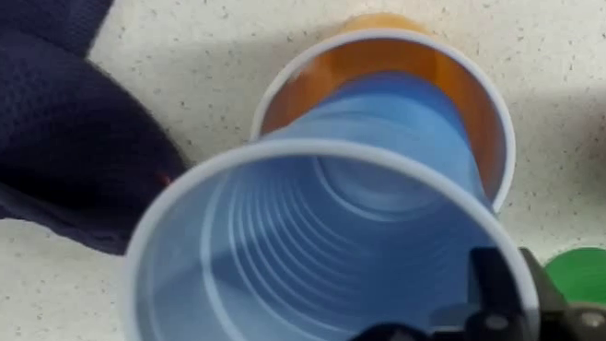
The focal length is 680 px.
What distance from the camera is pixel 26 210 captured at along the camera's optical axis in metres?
0.324

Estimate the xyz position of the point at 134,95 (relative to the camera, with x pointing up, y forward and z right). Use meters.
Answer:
(0.038, 0.372, -0.087)

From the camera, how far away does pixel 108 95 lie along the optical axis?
35.1cm

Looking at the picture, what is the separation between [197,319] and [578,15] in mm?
252

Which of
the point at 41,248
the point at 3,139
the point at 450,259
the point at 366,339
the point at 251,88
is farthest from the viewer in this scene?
the point at 41,248

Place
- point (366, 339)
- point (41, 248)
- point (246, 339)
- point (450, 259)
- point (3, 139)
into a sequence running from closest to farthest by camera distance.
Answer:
point (366, 339) < point (246, 339) < point (450, 259) < point (3, 139) < point (41, 248)

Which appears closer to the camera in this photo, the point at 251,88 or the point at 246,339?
the point at 246,339

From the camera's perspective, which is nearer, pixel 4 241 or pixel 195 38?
pixel 195 38

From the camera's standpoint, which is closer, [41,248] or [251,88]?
[251,88]

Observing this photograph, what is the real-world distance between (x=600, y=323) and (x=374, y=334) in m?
0.043

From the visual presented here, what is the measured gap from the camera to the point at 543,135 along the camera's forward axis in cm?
35.1

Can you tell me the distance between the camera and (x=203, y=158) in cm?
38.2

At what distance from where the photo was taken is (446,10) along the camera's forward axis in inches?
13.15

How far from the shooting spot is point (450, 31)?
13.29 inches

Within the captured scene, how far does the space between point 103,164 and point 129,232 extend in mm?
40

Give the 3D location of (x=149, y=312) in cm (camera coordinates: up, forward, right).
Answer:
(-3.2, 15.5, -3.4)

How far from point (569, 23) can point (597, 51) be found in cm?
2.1

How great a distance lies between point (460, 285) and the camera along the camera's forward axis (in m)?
0.197

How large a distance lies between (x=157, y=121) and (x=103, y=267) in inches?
4.09

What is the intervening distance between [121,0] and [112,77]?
4.0 cm

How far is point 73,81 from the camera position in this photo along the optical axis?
1.126 feet

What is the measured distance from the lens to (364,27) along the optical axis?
0.317 m

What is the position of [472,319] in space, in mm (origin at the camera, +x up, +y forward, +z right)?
(-28, 124, 32)
